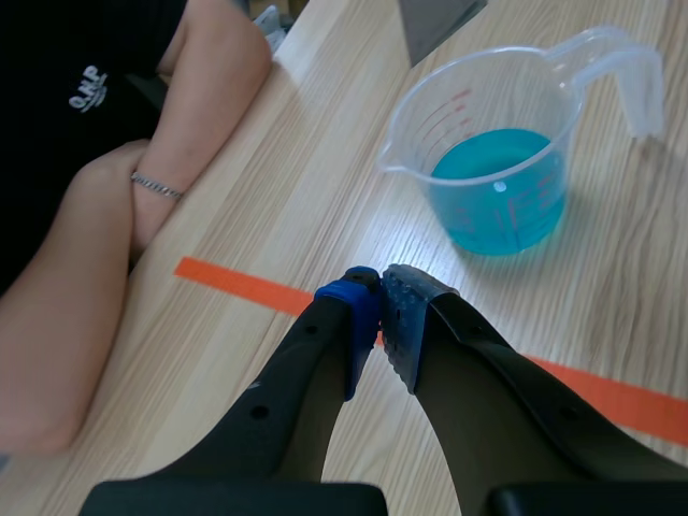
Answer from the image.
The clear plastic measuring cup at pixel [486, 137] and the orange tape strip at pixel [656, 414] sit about 176 millimetres from each other.
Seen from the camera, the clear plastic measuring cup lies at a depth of 266 millimetres.
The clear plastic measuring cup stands 84 millimetres high.
